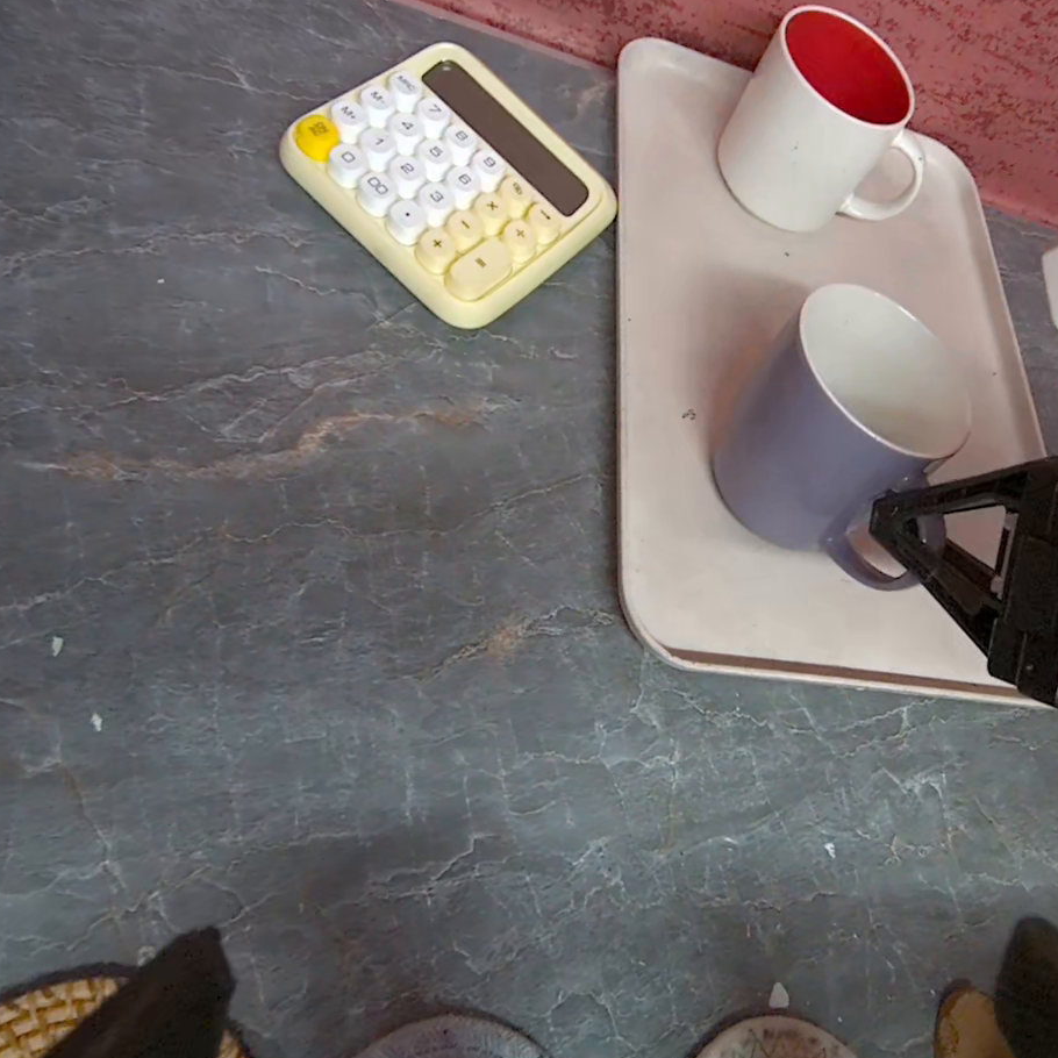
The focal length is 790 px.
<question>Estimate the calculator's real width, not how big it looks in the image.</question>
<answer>It measures about 126 millimetres.</answer>
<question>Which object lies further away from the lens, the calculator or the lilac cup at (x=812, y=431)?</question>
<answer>The calculator is further.</answer>
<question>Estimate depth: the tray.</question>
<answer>Roughly 369 millimetres.</answer>
